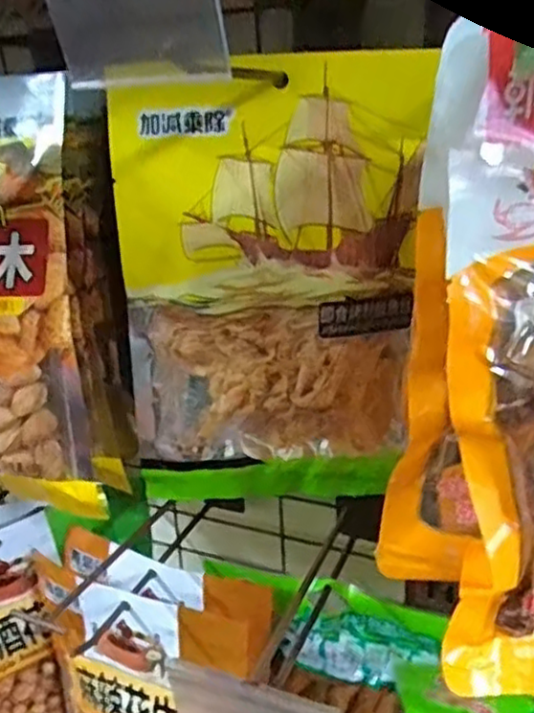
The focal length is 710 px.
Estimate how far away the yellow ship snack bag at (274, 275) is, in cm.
37.7
